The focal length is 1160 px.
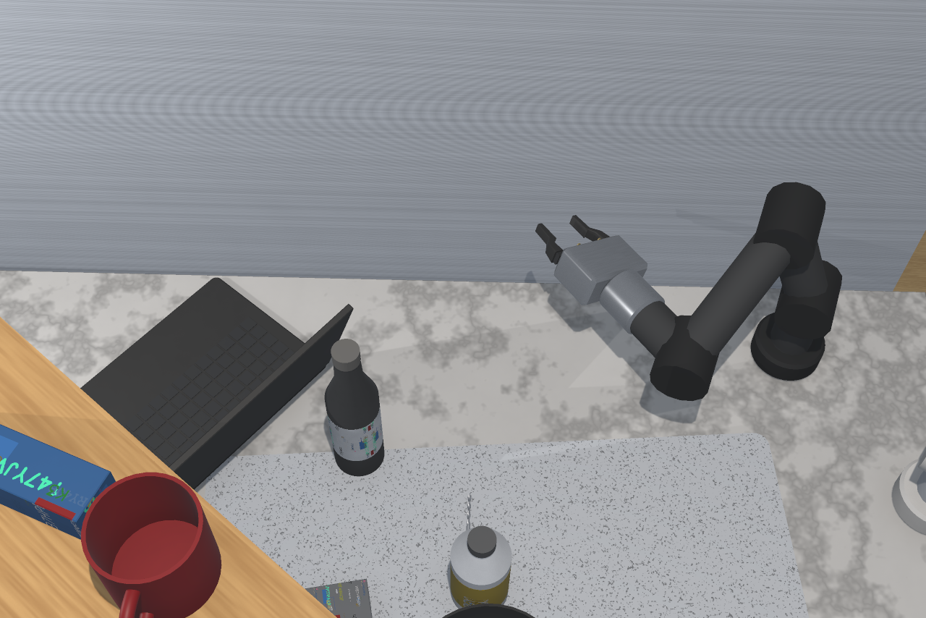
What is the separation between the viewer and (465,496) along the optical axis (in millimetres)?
1368

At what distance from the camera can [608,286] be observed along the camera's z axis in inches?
53.42

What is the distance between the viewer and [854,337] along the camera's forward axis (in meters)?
1.50

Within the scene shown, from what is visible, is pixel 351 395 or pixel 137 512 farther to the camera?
pixel 351 395

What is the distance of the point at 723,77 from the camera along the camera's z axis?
135.1 centimetres

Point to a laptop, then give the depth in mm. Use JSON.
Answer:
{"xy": [209, 378], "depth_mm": 1442}

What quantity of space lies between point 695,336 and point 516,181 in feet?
1.14

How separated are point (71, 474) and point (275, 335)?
2.113ft

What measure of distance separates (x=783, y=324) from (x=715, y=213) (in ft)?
0.75

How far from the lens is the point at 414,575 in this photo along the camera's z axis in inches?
51.65

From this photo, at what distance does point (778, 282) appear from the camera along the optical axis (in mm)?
1681

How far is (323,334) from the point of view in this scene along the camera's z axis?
1.28 m

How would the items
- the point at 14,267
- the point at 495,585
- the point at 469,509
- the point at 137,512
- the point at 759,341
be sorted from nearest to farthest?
the point at 137,512 → the point at 495,585 → the point at 469,509 → the point at 759,341 → the point at 14,267

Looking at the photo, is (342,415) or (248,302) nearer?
(342,415)

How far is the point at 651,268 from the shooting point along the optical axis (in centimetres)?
166.1

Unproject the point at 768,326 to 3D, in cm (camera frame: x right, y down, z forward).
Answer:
(38.6, 2.2, 146.7)

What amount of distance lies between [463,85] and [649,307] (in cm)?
34.0

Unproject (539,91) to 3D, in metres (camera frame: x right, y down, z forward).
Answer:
(0.090, -0.258, 1.377)
